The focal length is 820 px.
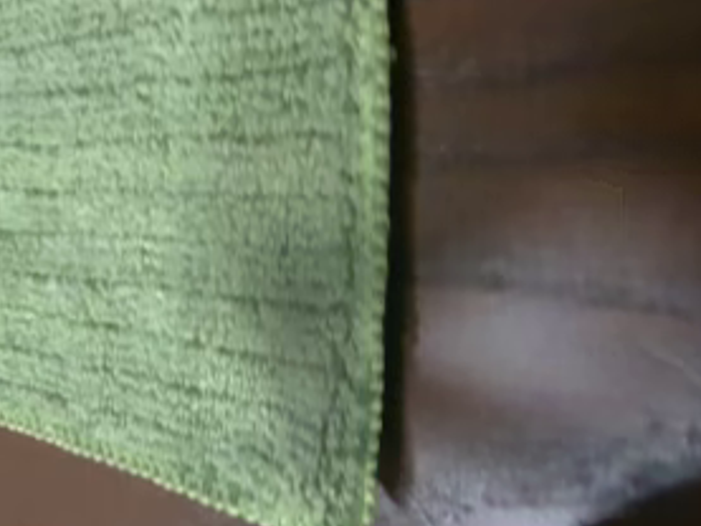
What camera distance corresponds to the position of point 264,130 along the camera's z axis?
0.10 metres

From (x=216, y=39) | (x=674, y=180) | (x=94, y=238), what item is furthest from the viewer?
(x=94, y=238)

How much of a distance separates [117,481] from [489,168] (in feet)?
0.29

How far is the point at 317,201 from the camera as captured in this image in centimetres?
10.2

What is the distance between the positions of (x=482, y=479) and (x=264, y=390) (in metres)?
0.03

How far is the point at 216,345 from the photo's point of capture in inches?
4.58

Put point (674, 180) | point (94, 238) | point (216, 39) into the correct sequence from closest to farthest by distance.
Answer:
point (674, 180) < point (216, 39) < point (94, 238)

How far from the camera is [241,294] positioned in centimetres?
11.2

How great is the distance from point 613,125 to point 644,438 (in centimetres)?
3.1

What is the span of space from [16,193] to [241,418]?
56mm

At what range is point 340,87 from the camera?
0.10 m

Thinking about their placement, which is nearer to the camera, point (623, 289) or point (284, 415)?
point (623, 289)

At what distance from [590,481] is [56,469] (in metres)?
0.10

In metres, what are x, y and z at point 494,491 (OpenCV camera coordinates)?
(0.016, 0.027, 0.097)

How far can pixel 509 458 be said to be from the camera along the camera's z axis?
9.5 cm

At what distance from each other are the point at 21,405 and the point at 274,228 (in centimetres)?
7.2

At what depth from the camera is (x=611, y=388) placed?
87 mm

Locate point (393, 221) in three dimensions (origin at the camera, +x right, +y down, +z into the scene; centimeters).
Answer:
(0.5, -0.5, 9.8)

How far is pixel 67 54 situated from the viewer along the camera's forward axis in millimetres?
120

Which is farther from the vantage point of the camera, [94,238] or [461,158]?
[94,238]

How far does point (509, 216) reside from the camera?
0.09m

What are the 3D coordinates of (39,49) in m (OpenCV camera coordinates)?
(-0.048, -0.033, 0.123)
